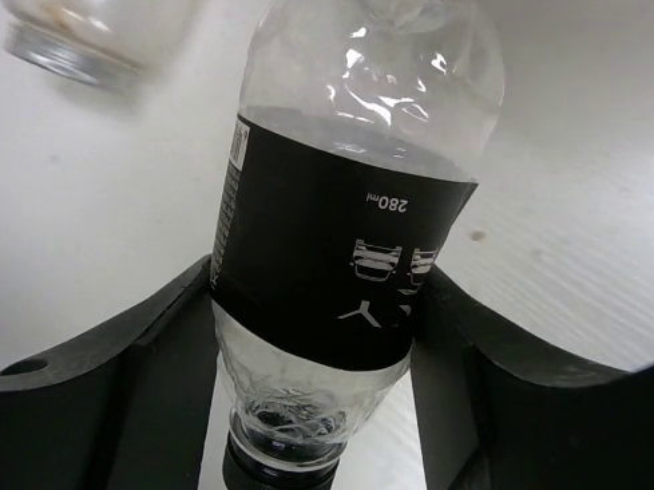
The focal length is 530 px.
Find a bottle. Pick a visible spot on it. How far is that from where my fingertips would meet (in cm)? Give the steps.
Where the fingertips would meet: at (315, 265), depth: about 14.9 cm
Bottle: at (372, 95), depth: about 11.5 cm
Ahead = object depth - fingertip depth = 11.5 - 14.9 = -3.4 cm
Right of the fingertips: about 1.4 cm
Down from the fingertips: about -4.1 cm
Straight-line distance = sqrt(ahead^2 + right^2 + down^2) = sqrt((-3.4)^2 + 1.4^2 + (-4.1)^2) = 5.5 cm
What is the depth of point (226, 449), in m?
0.138
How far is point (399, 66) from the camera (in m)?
0.122
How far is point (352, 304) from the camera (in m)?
0.108
